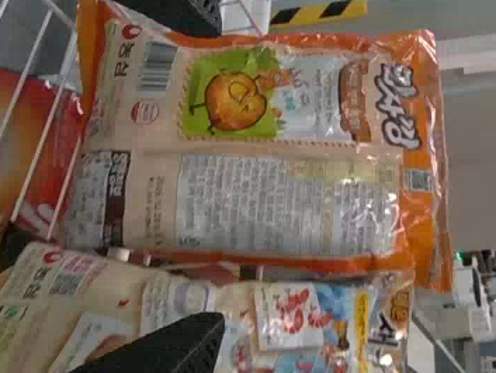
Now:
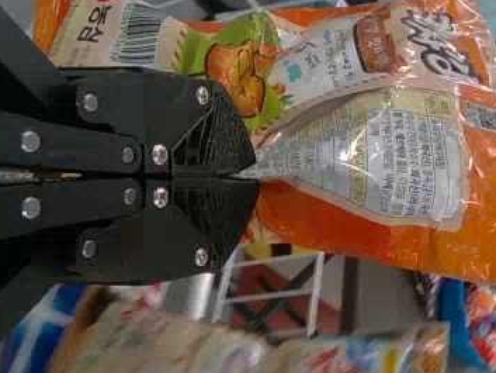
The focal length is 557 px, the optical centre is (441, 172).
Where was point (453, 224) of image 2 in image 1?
moved
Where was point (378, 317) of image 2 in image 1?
hidden
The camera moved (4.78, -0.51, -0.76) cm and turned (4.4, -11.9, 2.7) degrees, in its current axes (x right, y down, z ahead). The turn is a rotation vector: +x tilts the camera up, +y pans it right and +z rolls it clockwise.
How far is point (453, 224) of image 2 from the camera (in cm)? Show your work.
Same point in image 1: it moved, so can't triangulate
Estimated depth ≈ 16.1 cm
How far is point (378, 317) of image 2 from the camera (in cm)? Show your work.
Same point in image 1: hidden, so can't triangulate
Estimated depth ≈ 107.4 cm
